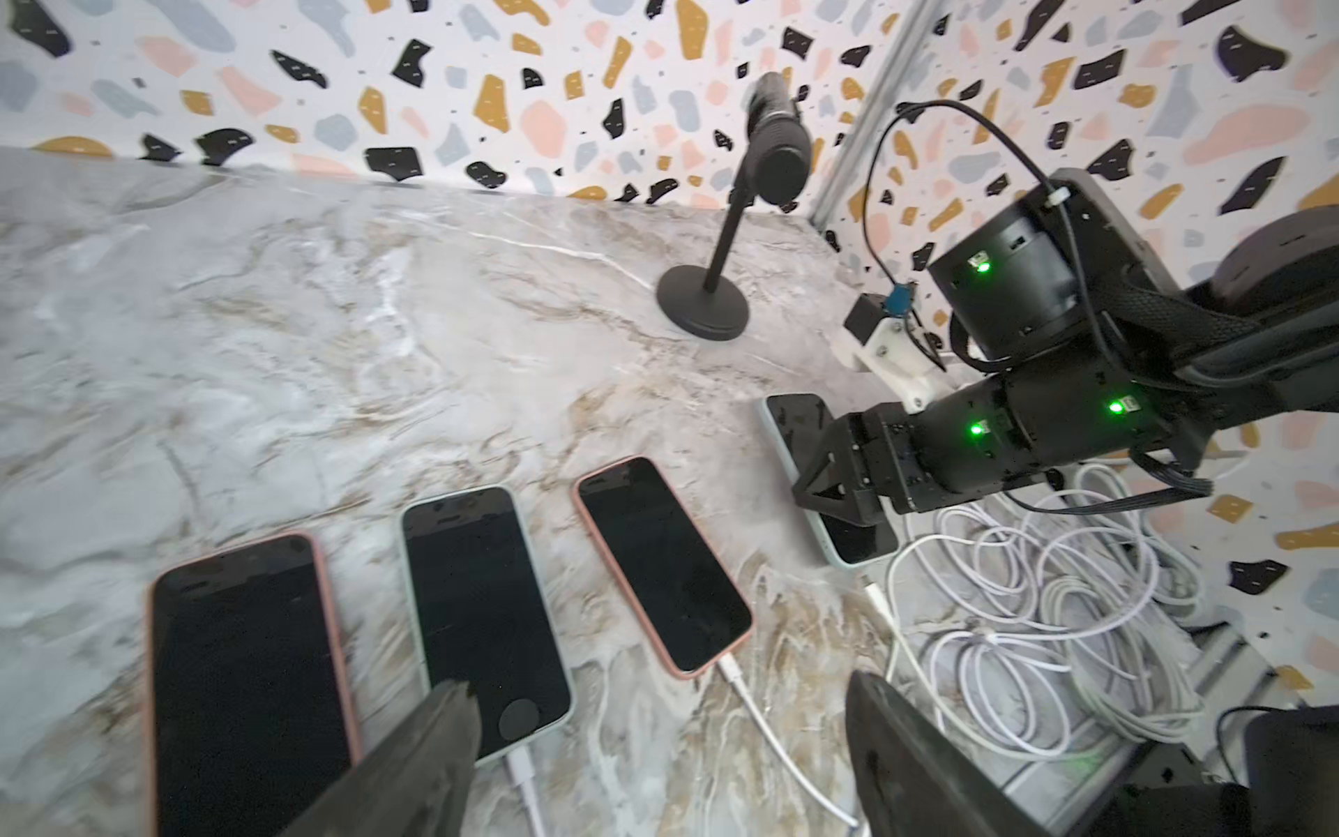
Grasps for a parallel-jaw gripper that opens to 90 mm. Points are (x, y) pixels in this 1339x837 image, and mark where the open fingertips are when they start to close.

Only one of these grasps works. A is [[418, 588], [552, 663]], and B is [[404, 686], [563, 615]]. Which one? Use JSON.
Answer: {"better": "B", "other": "too_narrow"}

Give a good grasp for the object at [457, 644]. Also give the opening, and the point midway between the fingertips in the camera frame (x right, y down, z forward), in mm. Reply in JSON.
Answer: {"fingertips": [[399, 657], [558, 598]], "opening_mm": 90, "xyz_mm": [-104, 105, 278]}

